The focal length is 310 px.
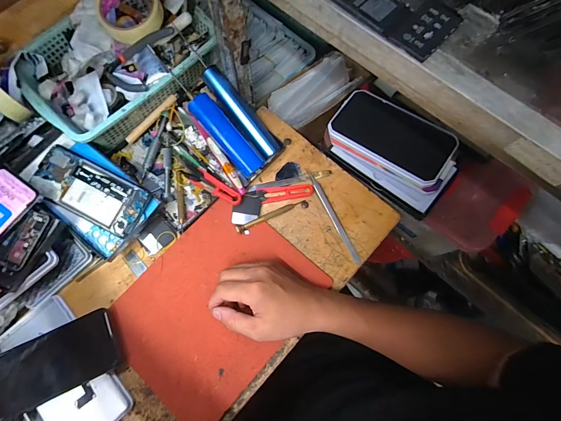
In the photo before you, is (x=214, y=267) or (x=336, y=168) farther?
(x=336, y=168)

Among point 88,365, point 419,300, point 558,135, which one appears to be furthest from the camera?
point 419,300

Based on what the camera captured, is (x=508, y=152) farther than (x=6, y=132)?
No

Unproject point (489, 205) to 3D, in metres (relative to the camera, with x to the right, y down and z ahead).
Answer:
(0.331, -0.007, 0.497)

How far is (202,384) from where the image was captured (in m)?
0.39

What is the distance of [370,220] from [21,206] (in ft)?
1.48

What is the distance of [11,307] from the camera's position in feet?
1.29

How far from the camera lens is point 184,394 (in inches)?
15.07

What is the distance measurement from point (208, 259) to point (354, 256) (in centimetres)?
20.6

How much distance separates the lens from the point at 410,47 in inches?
10.31

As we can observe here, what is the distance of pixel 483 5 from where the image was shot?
0.27 m

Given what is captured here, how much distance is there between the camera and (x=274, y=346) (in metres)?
0.40

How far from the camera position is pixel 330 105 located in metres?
0.60

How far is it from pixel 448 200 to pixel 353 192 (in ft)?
0.51

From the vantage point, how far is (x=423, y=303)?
90.9 centimetres

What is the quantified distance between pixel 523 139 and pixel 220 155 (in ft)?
1.16

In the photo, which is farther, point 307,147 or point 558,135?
point 307,147

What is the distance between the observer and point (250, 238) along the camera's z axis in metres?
0.44

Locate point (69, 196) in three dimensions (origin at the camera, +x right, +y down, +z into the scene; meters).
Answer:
(-0.281, -0.018, 0.417)

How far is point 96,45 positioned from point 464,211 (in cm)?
62.2

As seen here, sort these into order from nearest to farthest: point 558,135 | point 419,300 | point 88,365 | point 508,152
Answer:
point 558,135 → point 508,152 → point 88,365 → point 419,300

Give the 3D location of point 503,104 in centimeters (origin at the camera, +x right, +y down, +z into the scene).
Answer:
(17.7, -8.4, 24.9)

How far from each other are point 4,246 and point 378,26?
0.47m
